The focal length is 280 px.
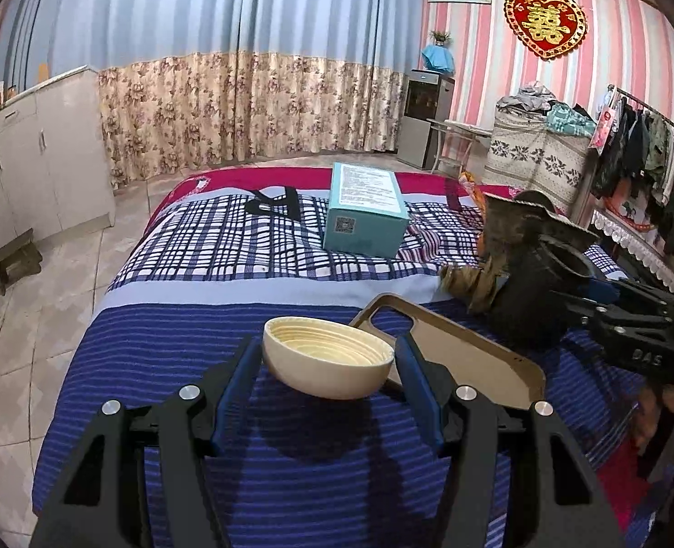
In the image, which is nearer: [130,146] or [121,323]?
[121,323]

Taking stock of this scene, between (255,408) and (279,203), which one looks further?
(279,203)

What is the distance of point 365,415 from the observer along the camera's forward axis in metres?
0.138

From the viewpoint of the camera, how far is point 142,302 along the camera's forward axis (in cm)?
17.2

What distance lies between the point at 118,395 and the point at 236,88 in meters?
2.234

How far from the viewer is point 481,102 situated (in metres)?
2.068

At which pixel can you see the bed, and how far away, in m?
(199, 325), 0.167 m

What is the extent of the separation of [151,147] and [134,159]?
151 millimetres

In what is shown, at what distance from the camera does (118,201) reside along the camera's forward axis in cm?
145.8

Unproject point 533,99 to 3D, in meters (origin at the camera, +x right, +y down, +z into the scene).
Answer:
(1.421, -1.228, 1.340)

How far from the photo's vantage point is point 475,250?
28.9 centimetres

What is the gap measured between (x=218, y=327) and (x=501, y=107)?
2.326m

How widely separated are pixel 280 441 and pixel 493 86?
116.09 inches

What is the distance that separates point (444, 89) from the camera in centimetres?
214.9

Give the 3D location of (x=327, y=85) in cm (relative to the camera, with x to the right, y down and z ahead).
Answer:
(-6.6, -166.7, 208.8)

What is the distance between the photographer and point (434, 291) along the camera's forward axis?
226mm

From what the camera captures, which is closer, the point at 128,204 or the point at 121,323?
the point at 121,323

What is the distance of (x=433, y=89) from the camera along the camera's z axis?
2165 millimetres
